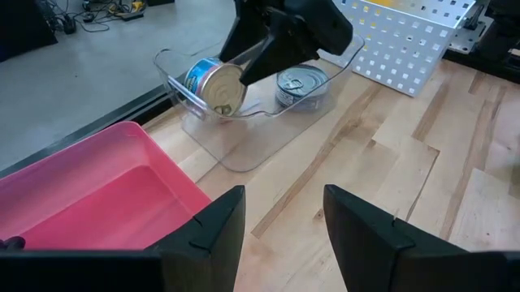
If this image were displayed normally, would the part of the pink tray near column 103, row 197 show up on the left or right half?
A. left B. right
A. left

If the tuna can near column 304, row 77 and the tin can near column 212, row 81 were packed into a tray keeping their left-to-right order from the photo, which end would the tuna can near column 304, row 77 go in, right or left?
A. left B. right
B. right

Splitting the picture with one vertical line so the tuna can near column 304, row 77 and the tin can near column 212, row 81 land on different sides, which side gets the tuna can near column 304, row 77: right or left?
A. right B. left
A. right

Is the left half of the image free of the part of the pink tray near column 103, row 197?
A. no B. yes
A. no

